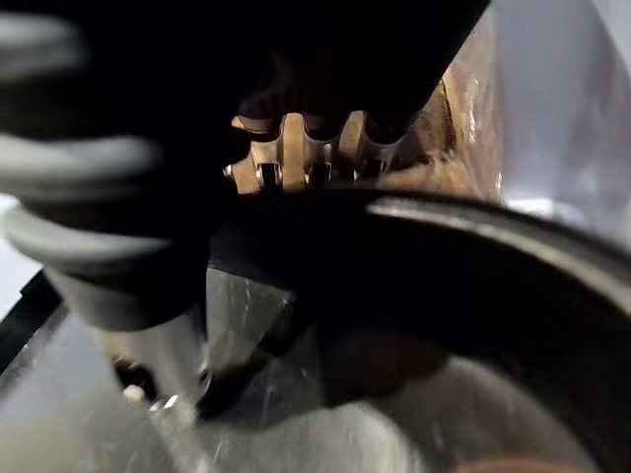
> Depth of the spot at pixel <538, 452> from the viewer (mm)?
Roughly 121 mm
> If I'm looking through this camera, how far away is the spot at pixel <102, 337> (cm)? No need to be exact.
Roughly 7 cm
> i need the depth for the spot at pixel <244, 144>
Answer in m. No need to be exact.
Roughly 0.07 m
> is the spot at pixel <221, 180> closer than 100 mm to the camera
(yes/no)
Yes
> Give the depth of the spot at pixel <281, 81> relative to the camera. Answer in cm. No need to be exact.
Roughly 8 cm
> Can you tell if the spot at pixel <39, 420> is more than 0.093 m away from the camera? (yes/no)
Yes
